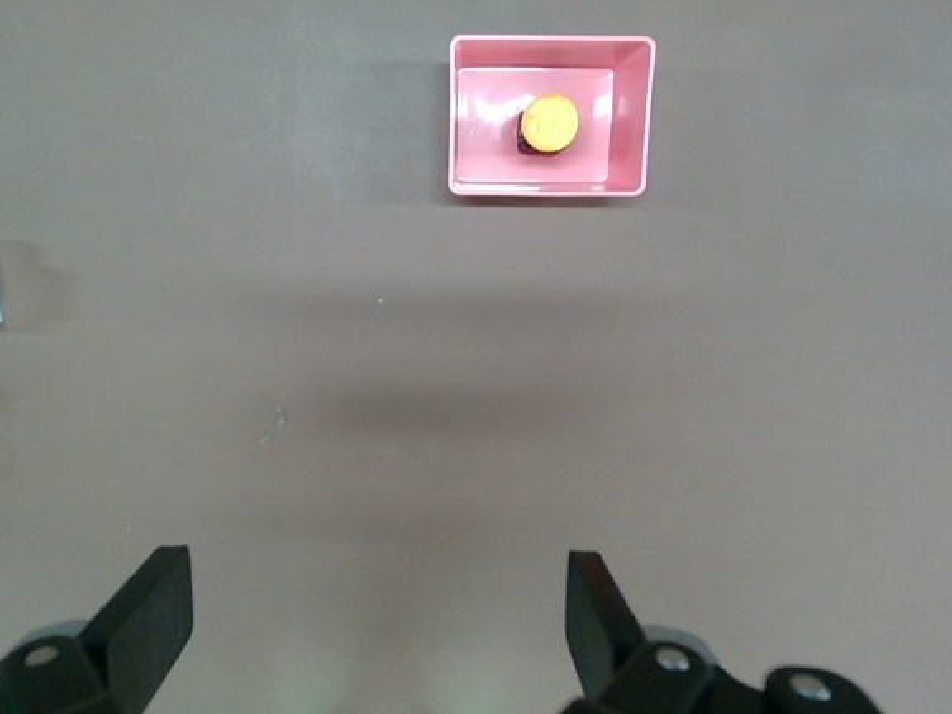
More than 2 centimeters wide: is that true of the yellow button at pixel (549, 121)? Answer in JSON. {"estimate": true}
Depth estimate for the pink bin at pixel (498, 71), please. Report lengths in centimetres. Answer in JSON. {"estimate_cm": 50.6}
